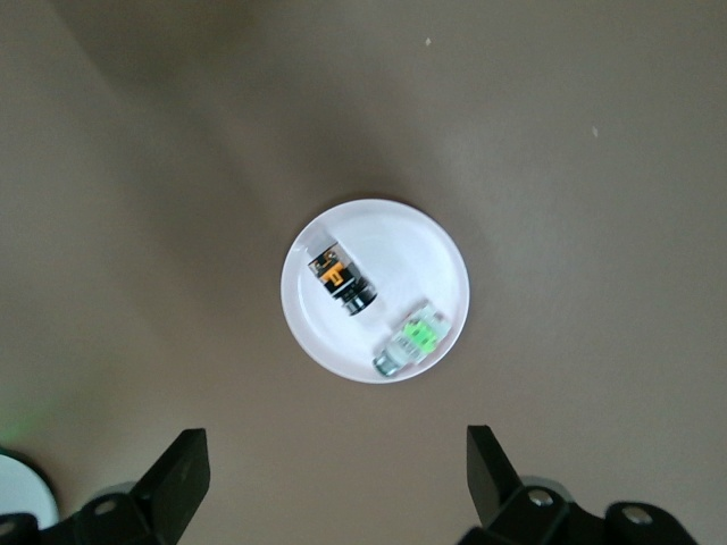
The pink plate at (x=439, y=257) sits 41.9 centimeters from the camera.
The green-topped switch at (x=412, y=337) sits 42.1 centimeters from the camera.
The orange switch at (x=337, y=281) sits 40.9 centimeters from the camera.
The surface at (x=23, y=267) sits 50.1 centimeters from the camera.
